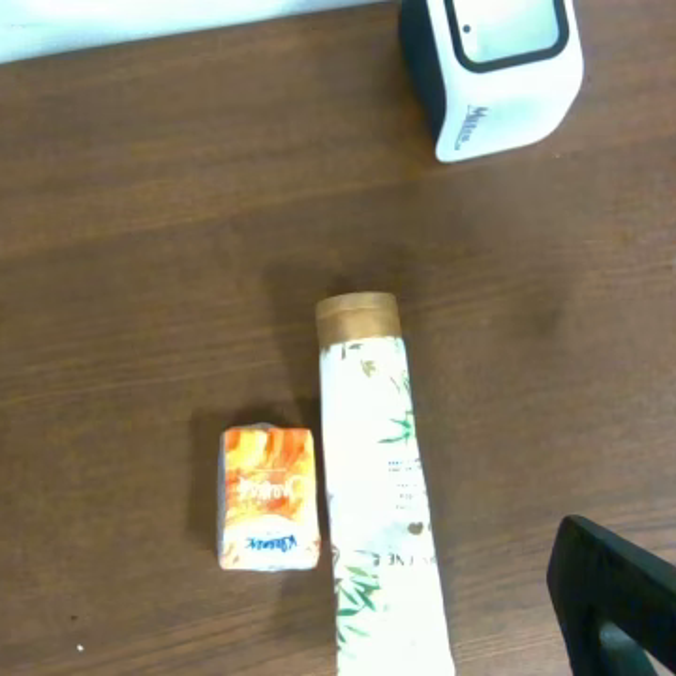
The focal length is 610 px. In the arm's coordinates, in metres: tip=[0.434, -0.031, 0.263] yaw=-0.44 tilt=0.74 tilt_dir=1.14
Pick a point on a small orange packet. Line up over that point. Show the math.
Small orange packet: pixel (271, 541)
Going straight down, the gripper lands at: (251, 530)
Error right in the picture ≈ 0.011 m
Error up in the picture ≈ -0.006 m
Picture right, in the arm's axes = (cos(yaw), sin(yaw)) = (cos(-0.44), sin(-0.44)) = (0.905, -0.426)
Picture up, in the arm's axes = (-sin(yaw), cos(yaw)) = (0.426, 0.905)
Move = error right * picture right + error up * picture up = 0.011 * (0.905, -0.426) + (-0.006) * (0.426, 0.905) = (0.007, -0.010) m
Goal = tip + move = (0.434, -0.031) + (0.007, -0.010) = (0.441, -0.041) m
Distance to move = sqrt(0.007^2 + (-0.010)^2) = 0.012 m
Lined up before moving (within 0.02 m)? 0.012 < 0.02, so yes
